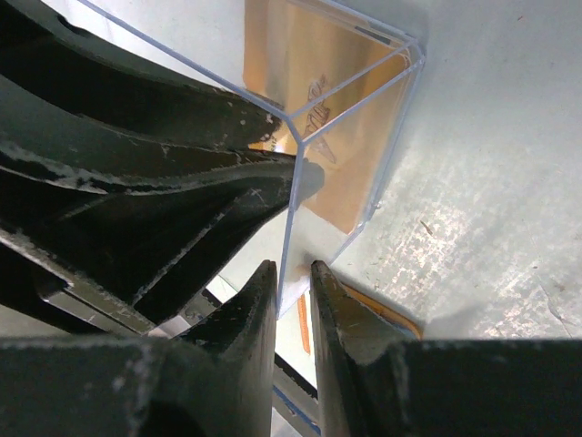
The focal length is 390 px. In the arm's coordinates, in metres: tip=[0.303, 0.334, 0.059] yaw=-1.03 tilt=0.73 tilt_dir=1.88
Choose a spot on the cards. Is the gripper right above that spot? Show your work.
Cards: at (307, 55)
Where the gripper would land: (360, 208)
Error right in the image ≈ -0.026 m
Error up in the image ≈ 0.061 m
Image right, in the arm's axes = (cos(yaw), sin(yaw)) = (cos(-1.03), sin(-1.03)) = (0.515, -0.857)
Image up, in the arm's axes = (-sin(yaw), cos(yaw)) = (0.857, 0.515)
Move = error right × image right + error up × image up = -0.026 × (0.515, -0.857) + 0.061 × (0.857, 0.515) = (0.039, 0.054) m
Goal = tip + move = (0.303, 0.334) + (0.039, 0.054) = (0.342, 0.388) m
Length of the move = √(0.039² + 0.054²) = 0.067 m
Lined up (within 0.02 m)? 0.067 ≥ 0.02, so no
